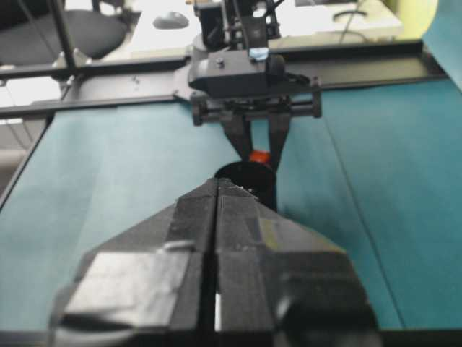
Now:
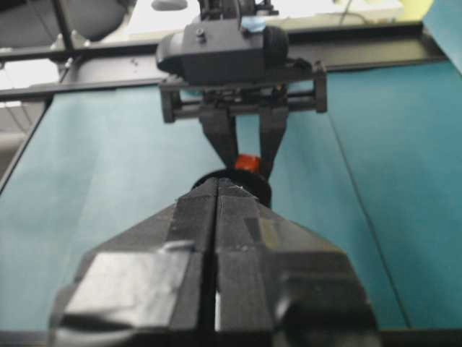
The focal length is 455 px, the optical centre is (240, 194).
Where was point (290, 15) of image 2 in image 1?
[291, 34]
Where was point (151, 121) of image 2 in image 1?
[152, 138]
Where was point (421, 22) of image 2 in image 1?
[420, 41]
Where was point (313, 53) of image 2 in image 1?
[313, 70]
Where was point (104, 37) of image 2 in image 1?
[105, 55]
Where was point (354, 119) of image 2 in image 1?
[355, 137]
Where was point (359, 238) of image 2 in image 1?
[361, 257]
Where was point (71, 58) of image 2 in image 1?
[72, 76]
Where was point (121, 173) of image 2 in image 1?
[122, 191]
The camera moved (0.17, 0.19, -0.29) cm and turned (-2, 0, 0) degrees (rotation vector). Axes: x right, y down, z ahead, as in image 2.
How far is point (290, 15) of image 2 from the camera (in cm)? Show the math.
Same point in image 1: (291, 34)
Lens distortion: small
Corrected for the turn = (291, 34) rotated by (2, 0, 0) degrees = (292, 16)
Shift in x = 292 - 290 = 2 px, too small to triangulate
Estimated depth ≈ 120.3 cm
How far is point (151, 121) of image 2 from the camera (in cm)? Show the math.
Same point in image 1: (152, 138)
Lens distortion: small
Corrected for the turn = (152, 138) rotated by (2, 0, 0) degrees = (152, 122)
Shift in x = 152 - 151 = 1 px, too small to triangulate
Estimated depth ≈ 70.8 cm
